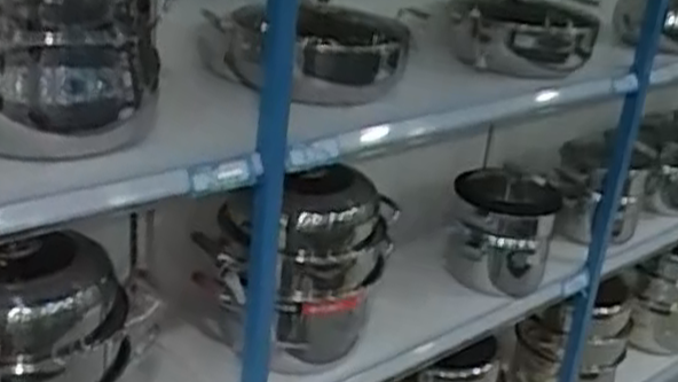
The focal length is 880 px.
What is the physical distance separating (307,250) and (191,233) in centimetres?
19.5

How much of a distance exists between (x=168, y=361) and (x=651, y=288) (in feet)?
4.674

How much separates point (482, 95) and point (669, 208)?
857mm

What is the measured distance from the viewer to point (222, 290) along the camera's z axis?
1388mm

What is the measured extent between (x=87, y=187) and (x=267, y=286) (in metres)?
0.384

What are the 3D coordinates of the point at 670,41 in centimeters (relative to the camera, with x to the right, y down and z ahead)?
(78.2, -35.1, 204.2)

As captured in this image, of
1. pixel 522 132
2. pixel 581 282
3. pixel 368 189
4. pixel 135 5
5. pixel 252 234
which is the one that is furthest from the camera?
pixel 522 132

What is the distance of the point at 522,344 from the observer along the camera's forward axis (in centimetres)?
210.2

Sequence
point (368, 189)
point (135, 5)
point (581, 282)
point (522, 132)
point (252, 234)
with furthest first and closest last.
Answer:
point (522, 132), point (581, 282), point (368, 189), point (252, 234), point (135, 5)

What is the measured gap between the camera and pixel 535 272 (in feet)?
5.639

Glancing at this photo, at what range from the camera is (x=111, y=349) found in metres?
1.203

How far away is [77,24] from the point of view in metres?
1.028

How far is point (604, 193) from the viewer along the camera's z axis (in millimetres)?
1875

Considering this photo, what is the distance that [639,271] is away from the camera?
229.1cm

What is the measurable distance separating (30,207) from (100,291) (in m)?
0.179

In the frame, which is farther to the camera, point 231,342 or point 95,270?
point 231,342

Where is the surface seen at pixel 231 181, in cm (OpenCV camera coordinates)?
(-13.9, -1.2, 114.9)

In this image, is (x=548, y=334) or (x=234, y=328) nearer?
(x=234, y=328)

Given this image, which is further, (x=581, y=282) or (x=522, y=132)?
(x=522, y=132)

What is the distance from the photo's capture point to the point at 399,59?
135.9 cm

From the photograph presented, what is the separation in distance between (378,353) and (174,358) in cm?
37.6

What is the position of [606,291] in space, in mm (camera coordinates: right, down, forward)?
(619, 233, 2010)

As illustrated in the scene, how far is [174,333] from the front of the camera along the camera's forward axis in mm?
1549
